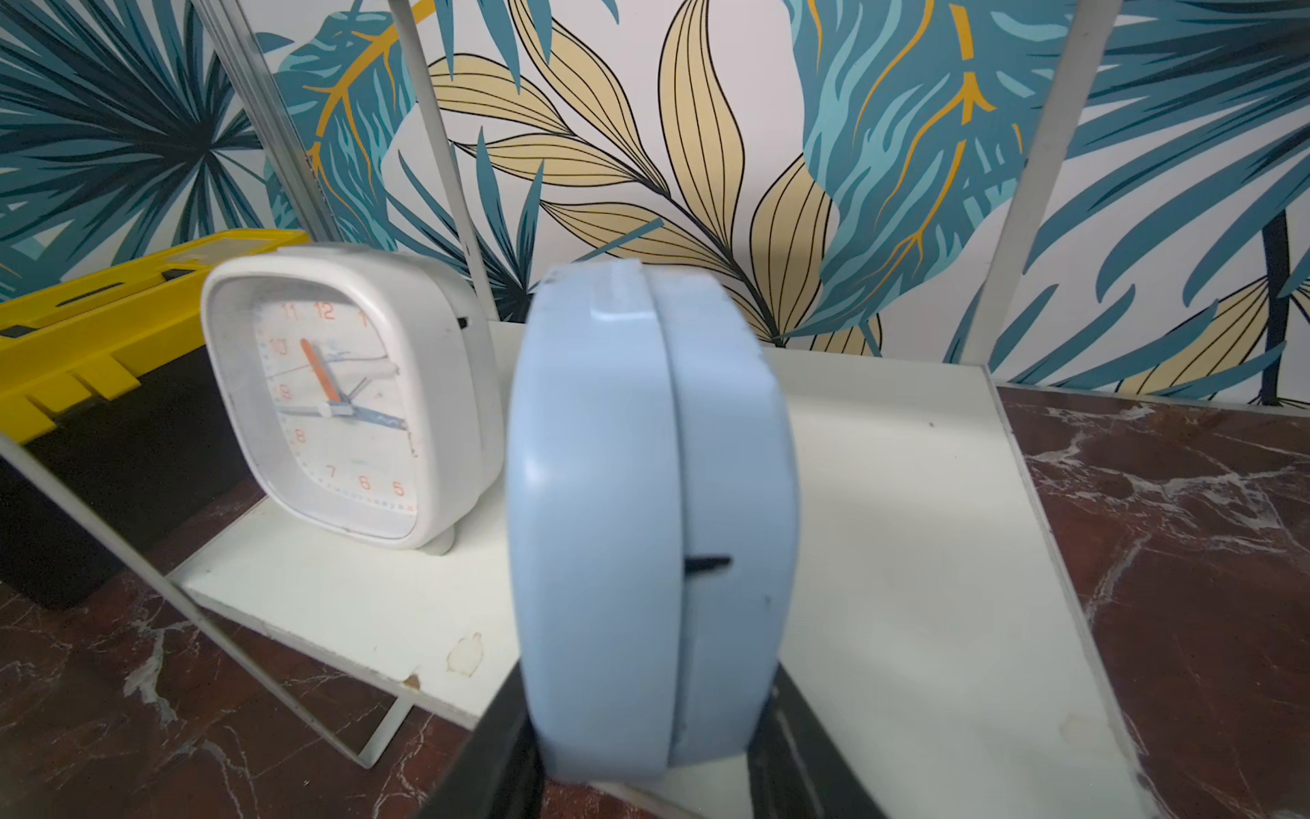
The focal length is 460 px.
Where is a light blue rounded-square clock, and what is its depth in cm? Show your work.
Position in the image: (648, 456)
Opposite edges: (508, 524), (798, 513)
Size in the image = sqrt((798 - 508)^2 + (524 - 513)^2) = 290 px
Physical size: about 3.8 cm
Distance from the camera = focal length * physical size / size in the image = 460 * 3.8 / 290 = 6.0 cm
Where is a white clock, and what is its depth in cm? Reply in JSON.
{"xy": [348, 336], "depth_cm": 14.4}
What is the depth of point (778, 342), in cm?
56.5
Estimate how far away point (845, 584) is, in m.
0.142
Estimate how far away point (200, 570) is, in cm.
17.3
